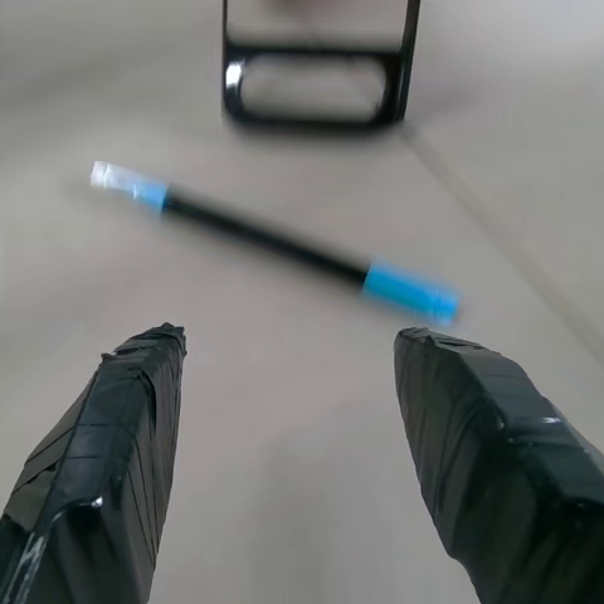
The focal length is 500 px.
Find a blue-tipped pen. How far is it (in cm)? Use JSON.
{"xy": [380, 282], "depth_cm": 17.8}
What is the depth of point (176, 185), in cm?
20.2
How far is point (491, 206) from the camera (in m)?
0.203
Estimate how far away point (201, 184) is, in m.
0.202
